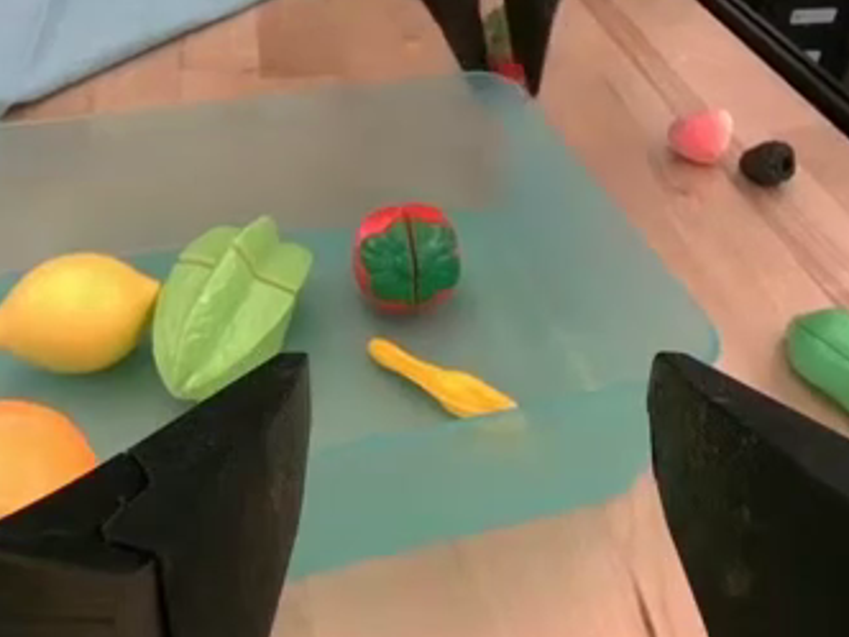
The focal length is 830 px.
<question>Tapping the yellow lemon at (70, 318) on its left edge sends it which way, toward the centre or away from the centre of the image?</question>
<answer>toward the centre</answer>
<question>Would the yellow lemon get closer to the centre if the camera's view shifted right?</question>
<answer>no</answer>
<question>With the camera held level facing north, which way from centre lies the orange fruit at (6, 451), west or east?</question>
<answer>west</answer>
